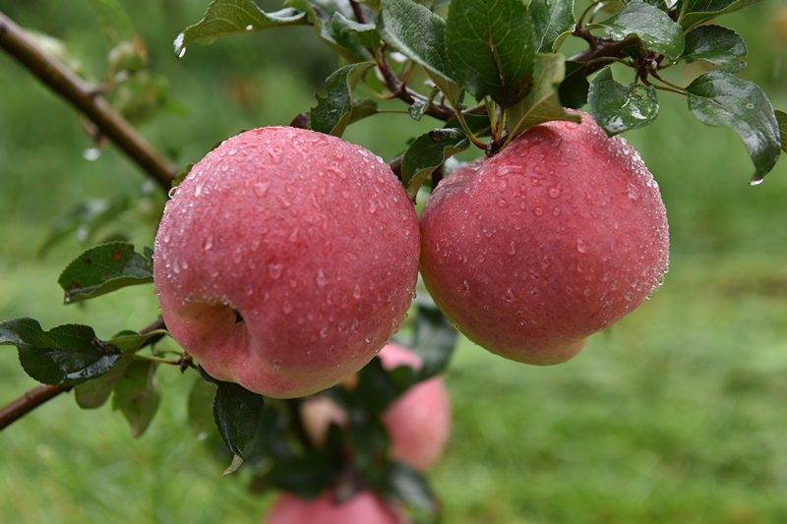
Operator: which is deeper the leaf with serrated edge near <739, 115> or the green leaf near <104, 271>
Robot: the green leaf
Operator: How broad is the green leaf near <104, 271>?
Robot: 1.7 cm
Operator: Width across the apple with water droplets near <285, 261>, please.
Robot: 8.2 cm
